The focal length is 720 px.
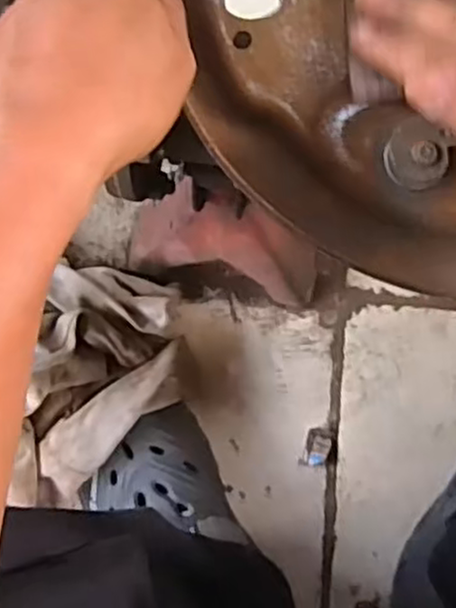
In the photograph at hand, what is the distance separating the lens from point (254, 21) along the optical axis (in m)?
0.304

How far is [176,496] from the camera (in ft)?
1.970

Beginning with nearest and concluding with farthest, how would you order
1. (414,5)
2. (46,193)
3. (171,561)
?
(46,193)
(414,5)
(171,561)

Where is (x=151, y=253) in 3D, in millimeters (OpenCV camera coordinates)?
(-69, -46, 631)

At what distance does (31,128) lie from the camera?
223 millimetres

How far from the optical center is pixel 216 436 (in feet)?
2.201

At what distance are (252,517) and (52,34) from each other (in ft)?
1.690

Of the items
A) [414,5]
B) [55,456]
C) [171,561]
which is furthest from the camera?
[55,456]

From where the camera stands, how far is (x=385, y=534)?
66.4cm

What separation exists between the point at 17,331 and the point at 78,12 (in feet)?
0.374

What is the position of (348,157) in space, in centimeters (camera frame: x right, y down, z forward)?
(5.1, -6.3, 30.3)

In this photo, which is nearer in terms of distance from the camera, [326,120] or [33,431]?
[326,120]

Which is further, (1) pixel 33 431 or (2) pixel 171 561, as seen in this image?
(1) pixel 33 431

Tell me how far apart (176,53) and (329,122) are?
0.253 ft

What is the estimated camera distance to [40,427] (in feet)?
2.001

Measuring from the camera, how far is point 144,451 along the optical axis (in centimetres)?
61.6

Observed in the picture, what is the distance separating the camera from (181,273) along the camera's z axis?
0.672 m

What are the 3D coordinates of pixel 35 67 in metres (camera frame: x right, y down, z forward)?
(-0.067, -0.082, 0.234)

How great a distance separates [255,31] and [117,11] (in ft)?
0.268

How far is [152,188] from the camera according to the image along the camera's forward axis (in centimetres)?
38.7

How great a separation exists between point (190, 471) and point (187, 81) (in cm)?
41.5

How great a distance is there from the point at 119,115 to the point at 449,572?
1.469ft
